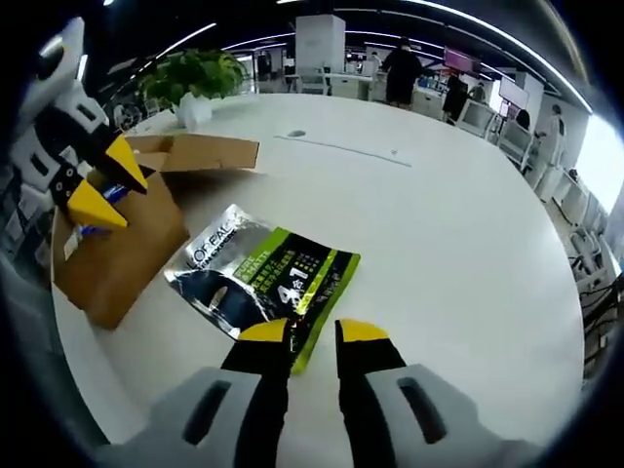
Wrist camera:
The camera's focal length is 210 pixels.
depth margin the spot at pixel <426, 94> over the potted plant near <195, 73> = 150.9 cm.
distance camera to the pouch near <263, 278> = 17.3 cm.
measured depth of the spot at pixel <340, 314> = 15.3 cm.
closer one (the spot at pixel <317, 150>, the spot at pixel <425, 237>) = The spot at pixel <425, 237>.
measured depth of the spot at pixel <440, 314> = 14.6 cm.
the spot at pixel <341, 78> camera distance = 230.8 cm.
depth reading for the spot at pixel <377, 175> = 30.0 cm.
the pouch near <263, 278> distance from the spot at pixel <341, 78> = 309.5 cm.
